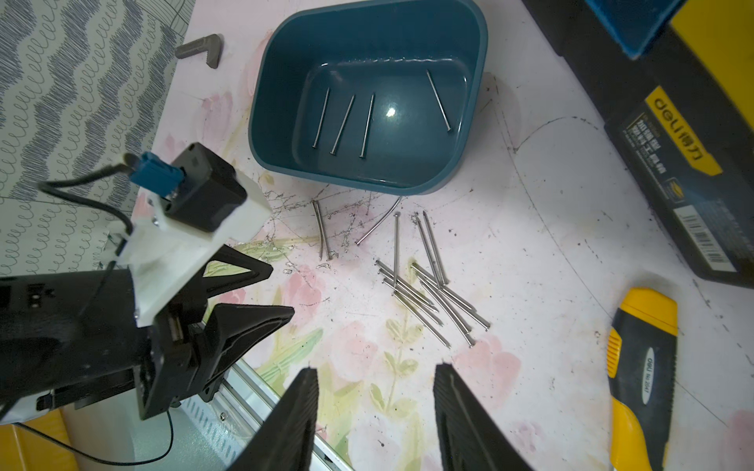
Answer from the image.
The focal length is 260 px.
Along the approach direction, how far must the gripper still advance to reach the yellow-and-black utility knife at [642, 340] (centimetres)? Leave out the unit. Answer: 7.5
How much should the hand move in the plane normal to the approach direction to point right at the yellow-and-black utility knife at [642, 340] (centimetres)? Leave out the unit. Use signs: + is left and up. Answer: [-19.2, -6.3]
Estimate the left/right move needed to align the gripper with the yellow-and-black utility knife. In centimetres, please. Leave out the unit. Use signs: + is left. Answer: -19.2
